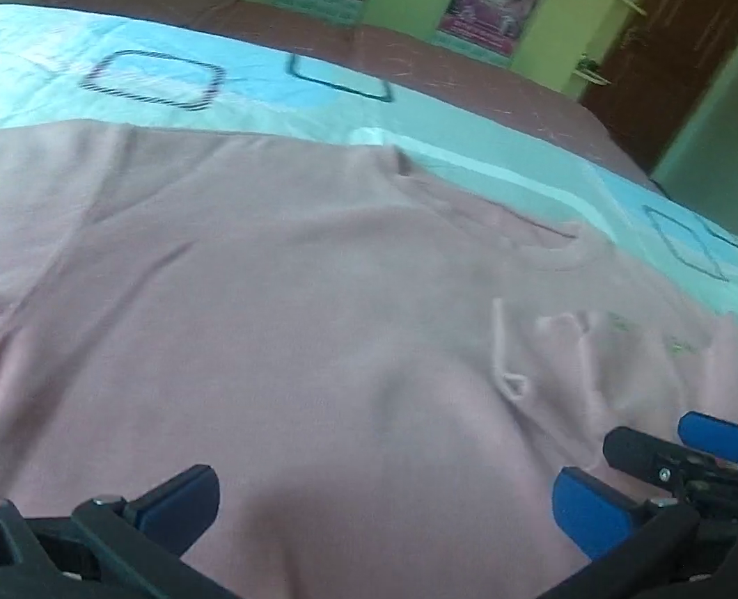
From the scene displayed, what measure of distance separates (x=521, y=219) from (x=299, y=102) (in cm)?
20.5

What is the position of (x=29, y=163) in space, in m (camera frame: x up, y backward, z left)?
(0.083, -0.249, 0.196)

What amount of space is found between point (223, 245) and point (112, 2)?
1.390 m

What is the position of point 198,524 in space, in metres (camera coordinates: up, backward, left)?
(-0.058, -0.122, 0.045)

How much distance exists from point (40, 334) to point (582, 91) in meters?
3.123

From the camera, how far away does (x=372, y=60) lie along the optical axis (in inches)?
54.57

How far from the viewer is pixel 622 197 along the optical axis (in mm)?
540

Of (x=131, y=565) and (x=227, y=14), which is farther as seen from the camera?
(x=227, y=14)

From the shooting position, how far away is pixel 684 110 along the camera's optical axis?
2.896 metres

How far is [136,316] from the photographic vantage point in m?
0.204

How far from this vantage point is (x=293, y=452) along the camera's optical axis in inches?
7.37

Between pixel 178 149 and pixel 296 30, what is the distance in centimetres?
143.8

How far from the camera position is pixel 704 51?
2.574 meters

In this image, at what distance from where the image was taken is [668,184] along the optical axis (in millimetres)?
3142

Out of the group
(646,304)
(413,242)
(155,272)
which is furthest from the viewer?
(646,304)

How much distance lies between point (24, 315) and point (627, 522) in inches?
8.72

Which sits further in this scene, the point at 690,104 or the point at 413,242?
the point at 690,104

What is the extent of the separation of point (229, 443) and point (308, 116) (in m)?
0.296

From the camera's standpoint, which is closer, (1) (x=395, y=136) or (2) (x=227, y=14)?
(1) (x=395, y=136)

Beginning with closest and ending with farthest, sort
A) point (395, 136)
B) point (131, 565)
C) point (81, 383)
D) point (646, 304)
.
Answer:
point (131, 565)
point (81, 383)
point (646, 304)
point (395, 136)

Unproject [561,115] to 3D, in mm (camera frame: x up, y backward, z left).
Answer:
(639, -1615, -644)

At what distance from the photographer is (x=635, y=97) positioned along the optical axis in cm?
284.5

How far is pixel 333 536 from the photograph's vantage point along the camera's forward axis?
168 millimetres
